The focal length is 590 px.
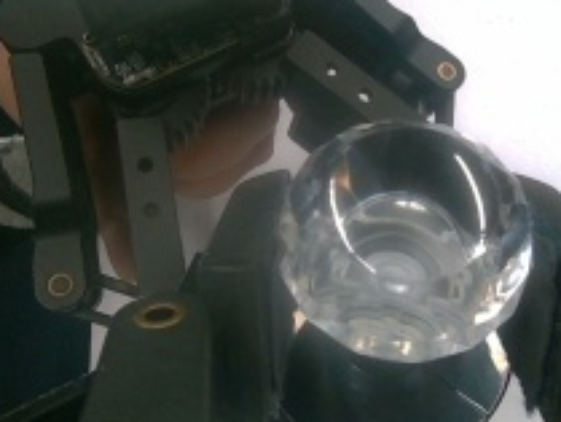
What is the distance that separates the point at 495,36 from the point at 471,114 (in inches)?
3.06

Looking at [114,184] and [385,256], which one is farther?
[114,184]

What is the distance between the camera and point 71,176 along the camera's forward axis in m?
0.16

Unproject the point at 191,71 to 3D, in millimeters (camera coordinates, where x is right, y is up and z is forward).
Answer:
(-22, 35, 149)

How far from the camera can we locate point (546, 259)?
0.250ft

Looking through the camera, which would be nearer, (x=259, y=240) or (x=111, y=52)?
(x=259, y=240)

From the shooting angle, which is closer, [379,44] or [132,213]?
[132,213]

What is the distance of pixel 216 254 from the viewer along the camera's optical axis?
0.08 metres

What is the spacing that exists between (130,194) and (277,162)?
13.6 cm

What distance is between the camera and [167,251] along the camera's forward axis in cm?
14.7

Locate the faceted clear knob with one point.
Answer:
[406,237]

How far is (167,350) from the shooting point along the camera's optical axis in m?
0.07

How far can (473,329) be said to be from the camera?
0.07m

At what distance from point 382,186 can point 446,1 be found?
328 millimetres

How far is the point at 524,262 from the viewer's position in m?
0.08

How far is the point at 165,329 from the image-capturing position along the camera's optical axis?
0.07 metres

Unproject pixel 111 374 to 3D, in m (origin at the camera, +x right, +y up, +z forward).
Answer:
(-0.017, -0.017, 0.063)

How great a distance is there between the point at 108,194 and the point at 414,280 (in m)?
0.12
